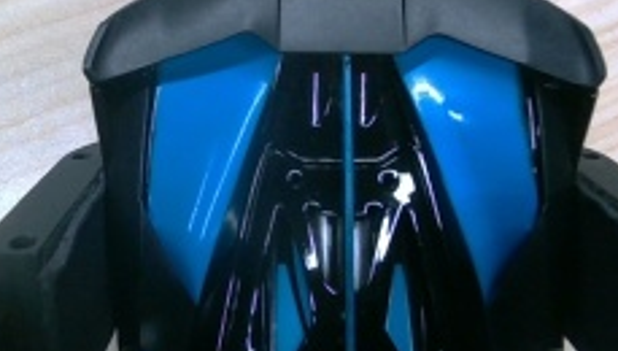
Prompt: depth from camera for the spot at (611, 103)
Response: 0.139m.

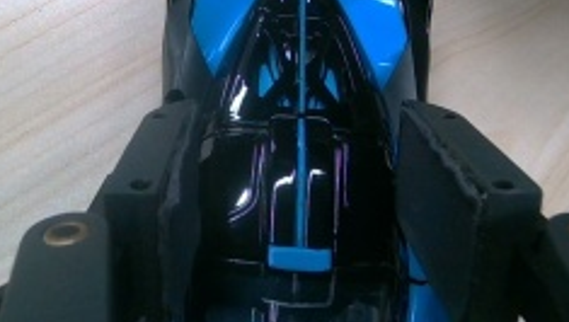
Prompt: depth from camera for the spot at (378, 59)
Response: 0.110m.

